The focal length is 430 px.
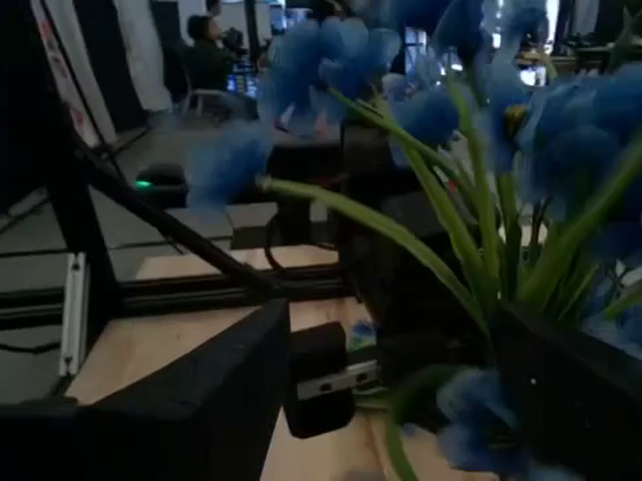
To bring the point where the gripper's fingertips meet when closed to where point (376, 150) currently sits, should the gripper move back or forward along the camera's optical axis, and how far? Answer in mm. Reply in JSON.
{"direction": "forward", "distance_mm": 157}

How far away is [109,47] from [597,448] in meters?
4.965

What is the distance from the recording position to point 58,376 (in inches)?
20.73

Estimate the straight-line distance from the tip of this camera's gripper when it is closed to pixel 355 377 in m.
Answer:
0.131

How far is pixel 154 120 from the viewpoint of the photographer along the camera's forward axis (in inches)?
179.22

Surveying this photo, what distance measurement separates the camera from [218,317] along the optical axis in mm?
612

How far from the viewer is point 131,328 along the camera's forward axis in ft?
1.971

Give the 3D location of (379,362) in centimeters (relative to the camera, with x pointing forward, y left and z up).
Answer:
(22.0, -3.0, -6.3)

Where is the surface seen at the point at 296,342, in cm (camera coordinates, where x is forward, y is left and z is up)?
(22.0, 1.2, -5.2)

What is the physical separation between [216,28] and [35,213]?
2270 millimetres

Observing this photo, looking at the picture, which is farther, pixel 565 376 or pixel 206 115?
pixel 206 115

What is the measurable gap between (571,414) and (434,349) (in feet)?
0.462

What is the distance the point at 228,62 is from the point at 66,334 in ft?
13.435

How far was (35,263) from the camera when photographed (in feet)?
8.530

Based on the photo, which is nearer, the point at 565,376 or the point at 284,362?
the point at 565,376

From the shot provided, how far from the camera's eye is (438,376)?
205 millimetres

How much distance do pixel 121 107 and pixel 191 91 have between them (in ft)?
2.356

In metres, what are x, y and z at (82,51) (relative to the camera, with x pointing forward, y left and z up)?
(4.070, 2.147, 1.710)

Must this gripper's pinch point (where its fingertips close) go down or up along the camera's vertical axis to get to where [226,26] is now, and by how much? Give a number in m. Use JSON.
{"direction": "up", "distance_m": 2.030}

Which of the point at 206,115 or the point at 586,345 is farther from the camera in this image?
the point at 206,115

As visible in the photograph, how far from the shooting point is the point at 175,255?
30.31 inches

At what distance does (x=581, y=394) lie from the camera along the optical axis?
0.068 m

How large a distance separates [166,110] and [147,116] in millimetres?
239

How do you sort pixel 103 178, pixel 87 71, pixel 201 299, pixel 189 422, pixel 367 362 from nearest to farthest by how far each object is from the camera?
pixel 189 422, pixel 367 362, pixel 103 178, pixel 201 299, pixel 87 71

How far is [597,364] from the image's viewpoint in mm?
67

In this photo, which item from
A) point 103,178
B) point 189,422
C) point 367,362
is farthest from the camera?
point 103,178

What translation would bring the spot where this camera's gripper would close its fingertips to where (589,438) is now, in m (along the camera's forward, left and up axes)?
(-0.042, -0.024, -0.013)
